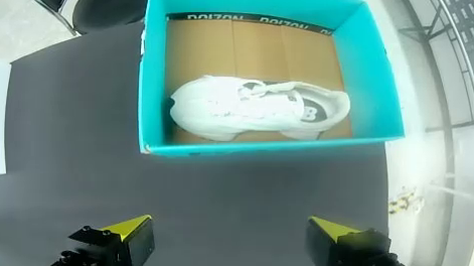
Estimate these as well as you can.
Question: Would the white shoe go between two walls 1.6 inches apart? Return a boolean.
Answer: false

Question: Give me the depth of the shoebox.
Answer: Around 9.1 inches.

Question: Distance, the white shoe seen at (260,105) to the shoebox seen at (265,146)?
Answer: Roughly 3.5 inches in a straight line.

